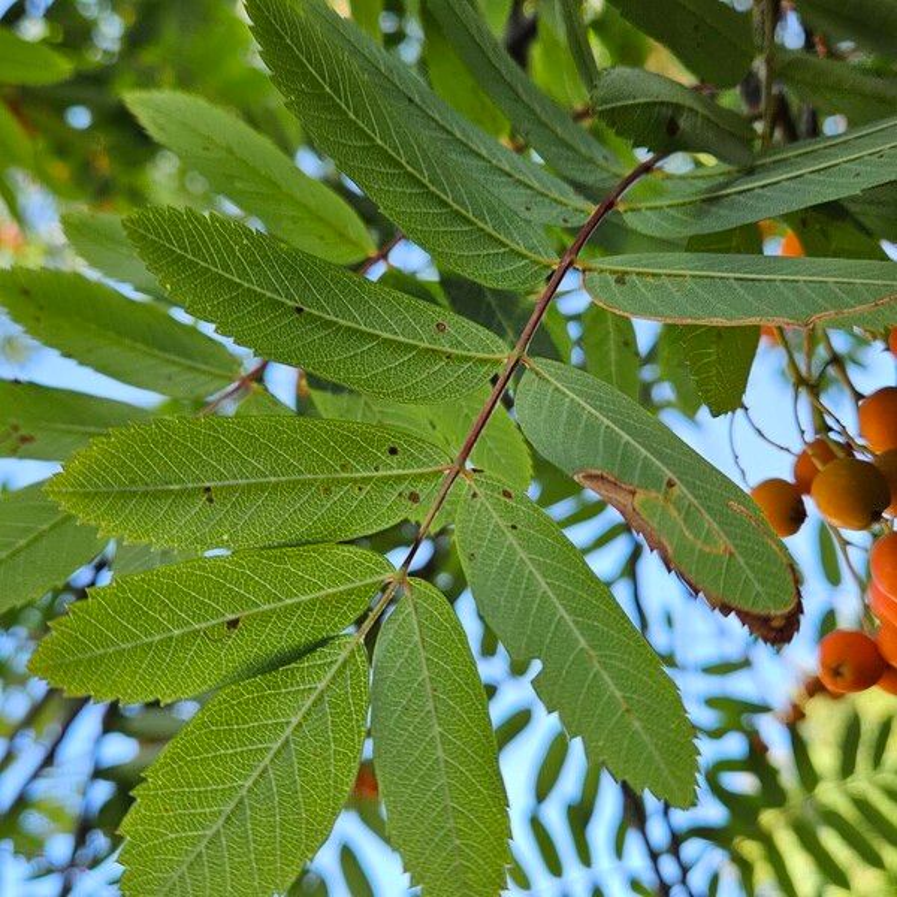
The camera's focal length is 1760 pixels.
> Give the depth of the thin twig at (504, 383) relative to the camera. Roughly is fine.
roughly 21 centimeters
> I'd like to know the width of the orange berry at (851, 492). Roughly is fine.
roughly 1 centimeter
> Between the thin twig at (504, 383) and the orange berry at (851, 492), what's the distance? Roughly is fine.
roughly 6 centimeters
> I'm wondering whether the green leaflet at (250, 482) is less wide than 3 centimeters. Answer yes or no.
yes
> Who's farther from the camera here, the green leaflet at (250, 482) or the orange berry at (851, 492)?
the orange berry
> So how long's the green leaflet at (250, 482)? Roughly is fine.
roughly 5 centimeters
